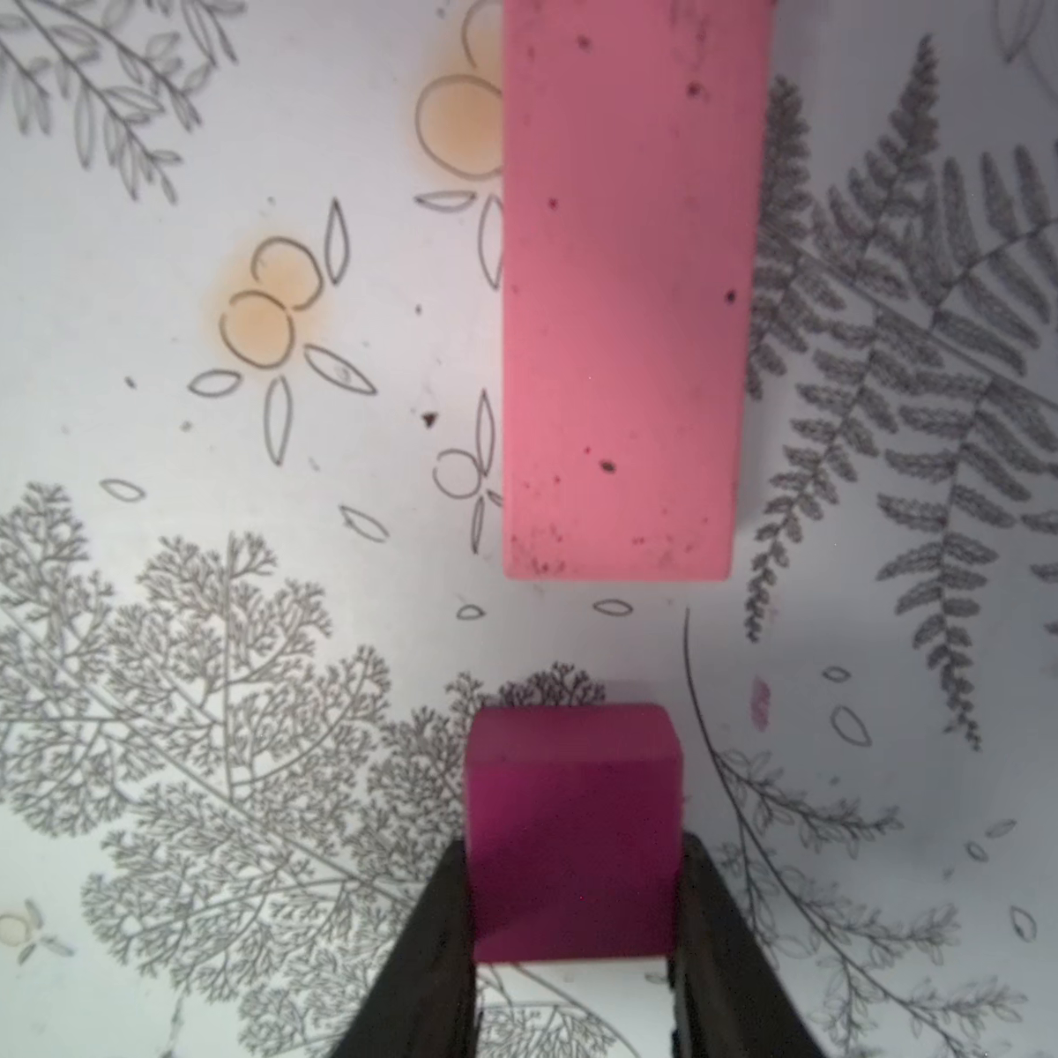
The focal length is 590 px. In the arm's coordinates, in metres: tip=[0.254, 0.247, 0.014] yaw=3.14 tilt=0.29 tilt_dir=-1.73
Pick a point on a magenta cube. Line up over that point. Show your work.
Magenta cube: pixel (573, 806)
Going straight down, the gripper lands at: (571, 871)
Error right in the picture: about 0.000 m
Error up in the picture: about 0.019 m
Picture right, in the arm's axes = (cos(yaw), sin(yaw)) = (cos(3.14), sin(3.14)) = (-1.000, 0.002)
Picture up, in the arm's axes = (-sin(yaw), cos(yaw)) = (-0.002, -1.000)
Move = error right * picture right + error up * picture up = 0.000 * (-1.000, 0.002) + 0.019 * (-0.002, -1.000) = (0.000, -0.019) m
Goal = tip + move = (0.254, 0.247) + (0.000, -0.019) = (0.254, 0.228) m
Length of the move = sqrt(0.000^2 + (-0.019)^2) = 0.019 m
Lined up to begin with (within 0.02 m)? 0.019 < 0.02, so yes
